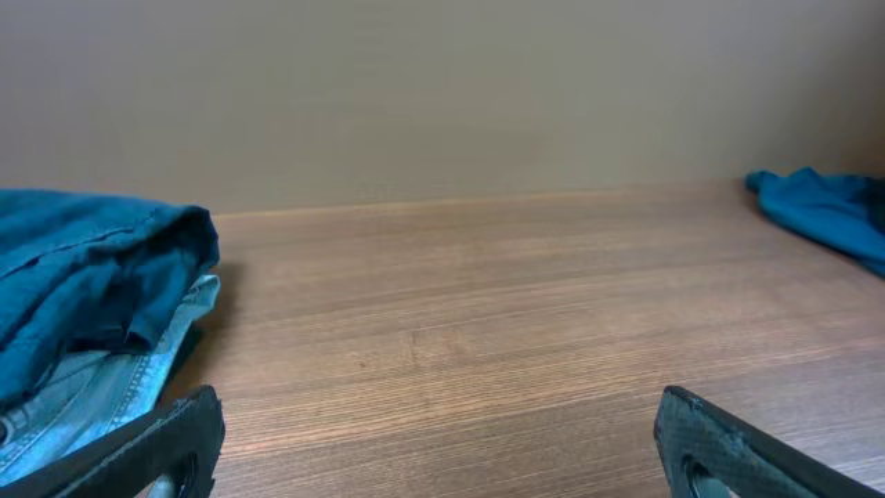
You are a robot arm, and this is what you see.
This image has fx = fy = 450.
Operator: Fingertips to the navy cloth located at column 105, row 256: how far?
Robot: about 30.8 cm
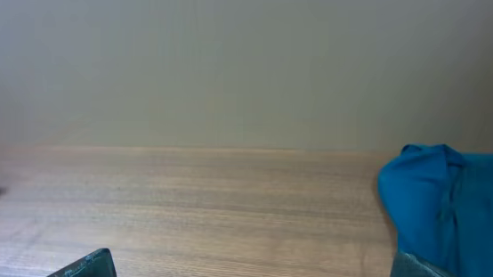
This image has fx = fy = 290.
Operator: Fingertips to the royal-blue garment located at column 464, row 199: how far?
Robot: about 40.9 cm
